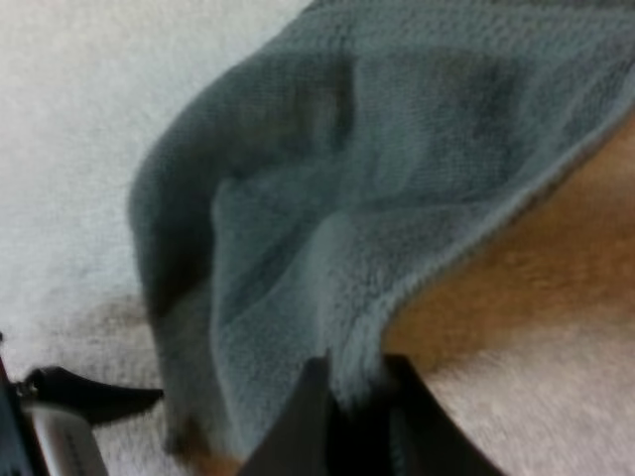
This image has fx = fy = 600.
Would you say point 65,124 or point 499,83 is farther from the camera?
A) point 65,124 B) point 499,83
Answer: A) point 65,124
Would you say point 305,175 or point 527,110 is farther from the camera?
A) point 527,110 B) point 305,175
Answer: B) point 305,175
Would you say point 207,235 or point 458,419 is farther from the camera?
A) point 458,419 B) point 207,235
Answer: B) point 207,235
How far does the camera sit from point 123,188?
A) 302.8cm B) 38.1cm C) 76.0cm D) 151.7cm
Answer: B) 38.1cm
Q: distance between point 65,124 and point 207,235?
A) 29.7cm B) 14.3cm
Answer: B) 14.3cm
